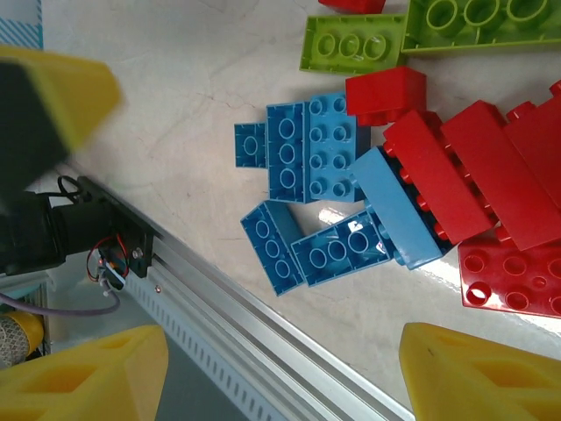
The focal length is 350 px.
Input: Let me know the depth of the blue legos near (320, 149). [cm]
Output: Around 21.1 cm
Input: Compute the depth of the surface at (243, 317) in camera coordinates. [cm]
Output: Around 31.6 cm
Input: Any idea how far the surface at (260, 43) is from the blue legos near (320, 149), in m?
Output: Around 0.103 m
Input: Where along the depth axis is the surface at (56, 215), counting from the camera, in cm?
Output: Around 39.3 cm
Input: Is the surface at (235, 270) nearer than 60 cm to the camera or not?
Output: Yes
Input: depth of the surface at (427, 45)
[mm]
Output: Around 168 mm
